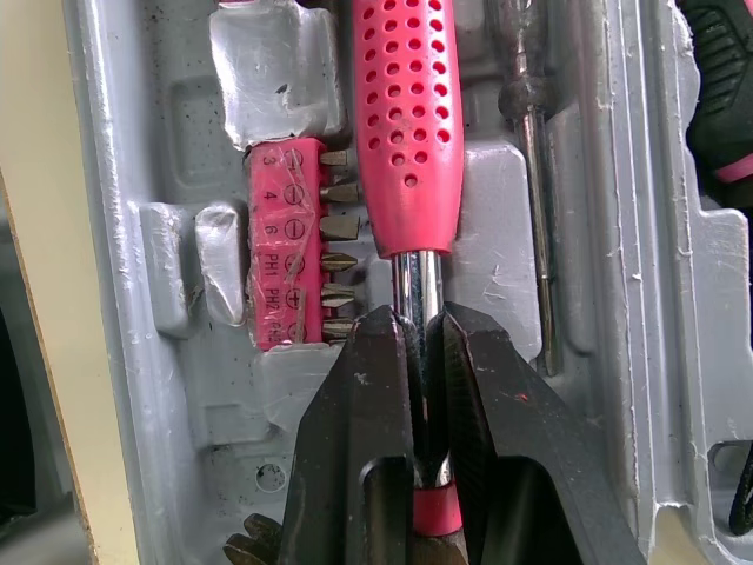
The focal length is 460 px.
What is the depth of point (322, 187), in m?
0.100
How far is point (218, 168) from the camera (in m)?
0.113
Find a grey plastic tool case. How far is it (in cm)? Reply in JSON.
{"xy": [652, 287], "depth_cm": 9.2}
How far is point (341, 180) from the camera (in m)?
0.103
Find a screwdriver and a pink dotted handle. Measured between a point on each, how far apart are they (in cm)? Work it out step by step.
Screwdriver: at (519, 20), depth ≈ 9.9 cm
Pink dotted handle: at (408, 112), depth ≈ 8.9 cm
Gap in the image plane ≈ 3.4 cm
Depth gap = 9.9 - 8.9 = 1.0 cm
Straight-line distance = √(gap in the image plane² + depth gap²) = √(3.4² + 1.0²) = 3.5 cm
